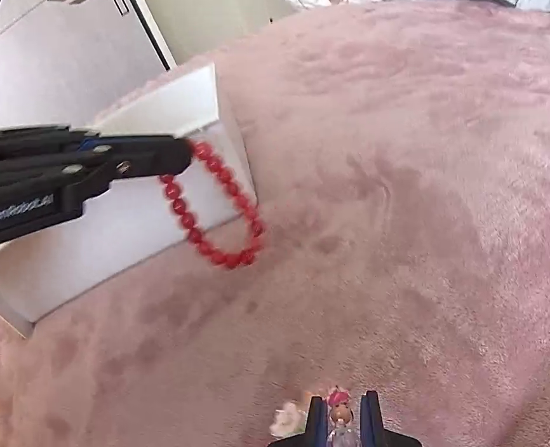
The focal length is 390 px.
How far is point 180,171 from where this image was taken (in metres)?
0.20

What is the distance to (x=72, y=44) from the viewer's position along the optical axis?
1.49 metres

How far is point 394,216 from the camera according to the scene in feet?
0.79

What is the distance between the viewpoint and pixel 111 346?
263mm

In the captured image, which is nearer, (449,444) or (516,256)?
(449,444)

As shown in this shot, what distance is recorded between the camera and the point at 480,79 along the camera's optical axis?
36.6 centimetres

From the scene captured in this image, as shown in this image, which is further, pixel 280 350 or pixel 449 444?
pixel 280 350

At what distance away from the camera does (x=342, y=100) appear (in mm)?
436

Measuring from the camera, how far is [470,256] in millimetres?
187

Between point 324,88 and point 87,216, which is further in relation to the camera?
point 324,88

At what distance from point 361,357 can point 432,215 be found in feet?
0.34

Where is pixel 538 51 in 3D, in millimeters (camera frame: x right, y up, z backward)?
(324, 251, -395)

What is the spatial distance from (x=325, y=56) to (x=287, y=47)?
12.5 cm

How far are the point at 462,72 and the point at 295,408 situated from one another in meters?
0.41

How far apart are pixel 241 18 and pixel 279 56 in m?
2.12

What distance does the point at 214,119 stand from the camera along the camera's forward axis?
0.27m

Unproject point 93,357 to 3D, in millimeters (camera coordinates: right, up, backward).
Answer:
(-143, -92, -263)
